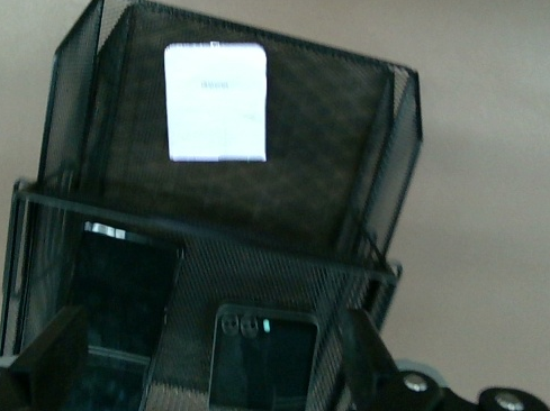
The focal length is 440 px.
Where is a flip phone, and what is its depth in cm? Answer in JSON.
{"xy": [264, 357], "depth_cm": 30.3}
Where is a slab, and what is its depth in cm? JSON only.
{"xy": [123, 307], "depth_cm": 30.2}
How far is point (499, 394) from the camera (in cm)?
9.9
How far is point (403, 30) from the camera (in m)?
0.39
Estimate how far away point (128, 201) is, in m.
0.42
